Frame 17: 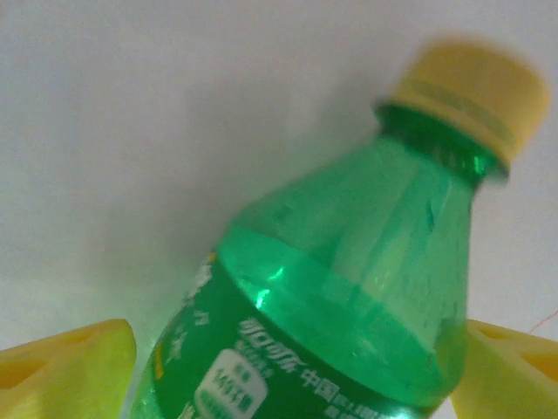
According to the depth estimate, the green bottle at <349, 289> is 6.8 cm from the camera.
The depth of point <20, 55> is 8.9 cm.
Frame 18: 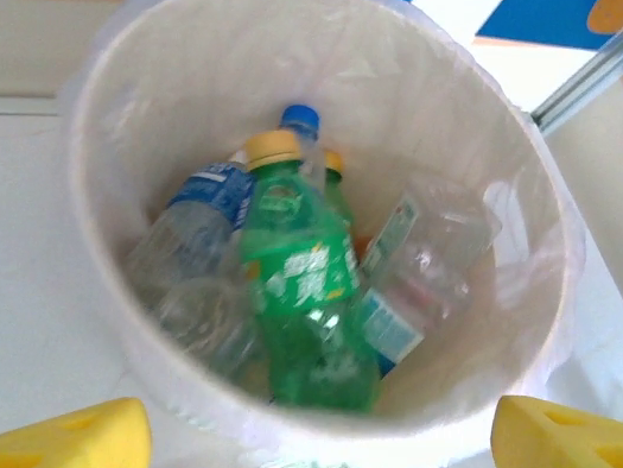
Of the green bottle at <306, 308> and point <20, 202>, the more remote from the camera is point <20, 202>.
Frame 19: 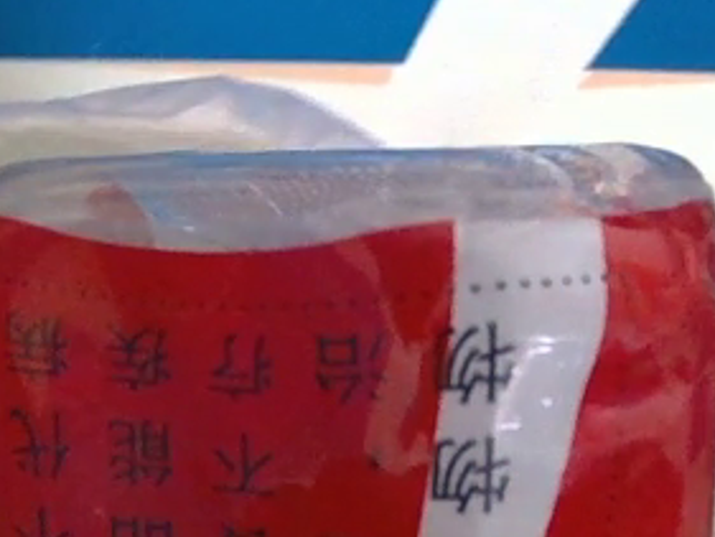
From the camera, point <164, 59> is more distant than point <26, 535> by 42.6 cm.
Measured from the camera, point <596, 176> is 6.6 cm away.
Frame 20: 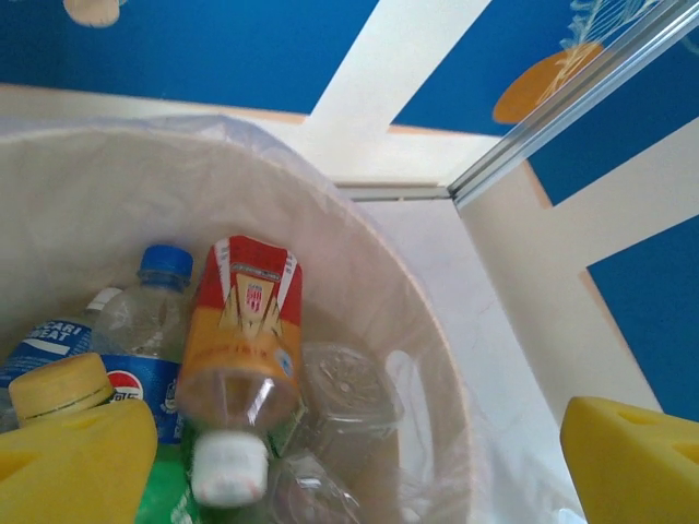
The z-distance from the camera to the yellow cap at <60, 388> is 15.7 cm.
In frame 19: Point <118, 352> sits 5.9 cm from the camera.
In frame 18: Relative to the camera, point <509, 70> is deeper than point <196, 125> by 38.6 cm.
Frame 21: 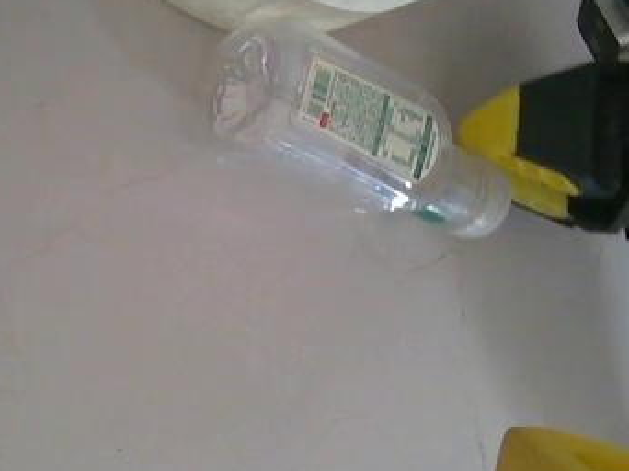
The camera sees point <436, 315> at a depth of 39.9 cm.
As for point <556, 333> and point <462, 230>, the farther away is point <556, 333>.
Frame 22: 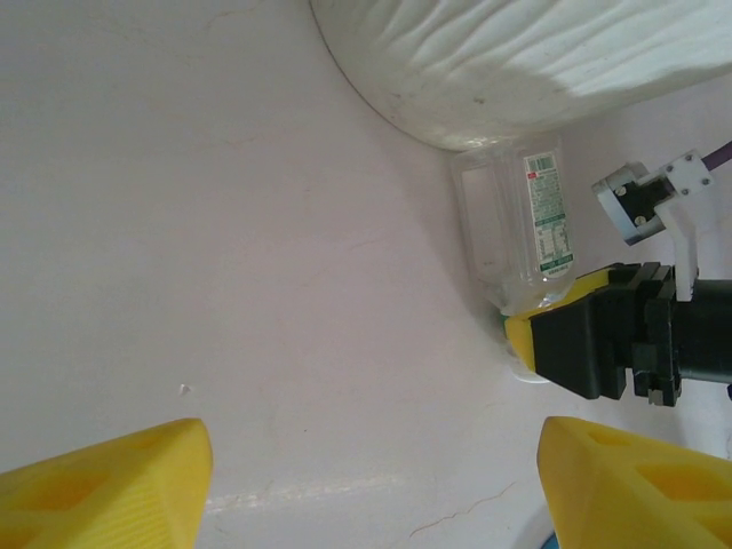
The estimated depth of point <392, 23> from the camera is 22.5 cm.
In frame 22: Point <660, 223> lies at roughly 23.5 cm from the camera.
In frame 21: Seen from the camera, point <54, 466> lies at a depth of 26.8 cm.
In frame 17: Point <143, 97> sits 9.5 cm from the camera.
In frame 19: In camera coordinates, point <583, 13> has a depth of 55.9 cm.
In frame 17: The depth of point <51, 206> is 10.0 cm.
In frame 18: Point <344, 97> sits 35.9 cm from the camera.
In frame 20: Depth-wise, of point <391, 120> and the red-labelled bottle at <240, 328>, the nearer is the red-labelled bottle at <240, 328>.
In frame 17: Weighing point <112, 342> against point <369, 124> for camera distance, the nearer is point <112, 342>.
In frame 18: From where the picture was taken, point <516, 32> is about 65.2 cm away.
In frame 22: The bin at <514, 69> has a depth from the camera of 20.7 cm.
